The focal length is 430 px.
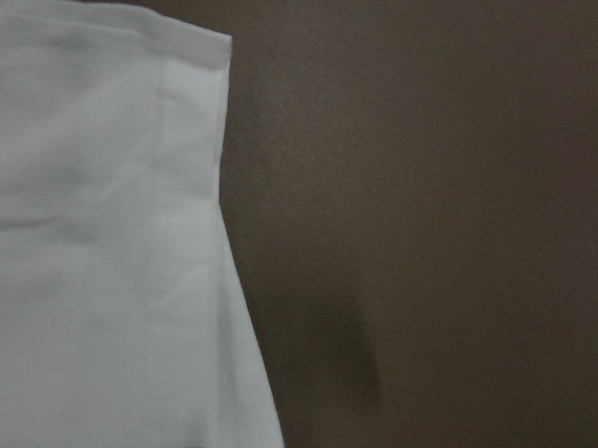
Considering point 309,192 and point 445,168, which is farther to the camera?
point 445,168

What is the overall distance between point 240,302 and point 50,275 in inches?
2.56

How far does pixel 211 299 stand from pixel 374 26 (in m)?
0.158

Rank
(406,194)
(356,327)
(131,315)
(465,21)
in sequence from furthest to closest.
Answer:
(465,21), (406,194), (356,327), (131,315)

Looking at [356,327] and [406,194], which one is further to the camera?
[406,194]

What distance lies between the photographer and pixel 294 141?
0.188 meters

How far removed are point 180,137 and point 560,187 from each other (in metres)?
0.205

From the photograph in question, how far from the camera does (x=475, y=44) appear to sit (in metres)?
0.243

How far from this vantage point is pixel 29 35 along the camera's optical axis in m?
0.158

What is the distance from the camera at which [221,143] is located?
176 mm

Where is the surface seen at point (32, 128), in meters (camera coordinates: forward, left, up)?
(0.152, 0.095, 0.033)

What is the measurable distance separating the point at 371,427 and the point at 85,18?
7.69 inches

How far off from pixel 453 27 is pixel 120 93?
18.2 cm

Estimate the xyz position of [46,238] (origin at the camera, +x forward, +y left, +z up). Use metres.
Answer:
(0.146, 0.086, -0.005)

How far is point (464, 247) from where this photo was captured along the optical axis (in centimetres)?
20.7

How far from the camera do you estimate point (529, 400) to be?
0.200 meters

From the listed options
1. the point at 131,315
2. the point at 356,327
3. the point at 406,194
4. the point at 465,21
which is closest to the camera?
the point at 131,315

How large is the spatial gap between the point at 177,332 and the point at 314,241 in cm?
6.5

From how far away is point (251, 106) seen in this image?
18.5cm

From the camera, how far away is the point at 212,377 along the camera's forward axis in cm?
15.4

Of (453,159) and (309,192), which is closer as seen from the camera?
(309,192)

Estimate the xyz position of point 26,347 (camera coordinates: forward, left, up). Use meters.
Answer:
(0.137, 0.087, -0.040)

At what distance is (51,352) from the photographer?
139 mm
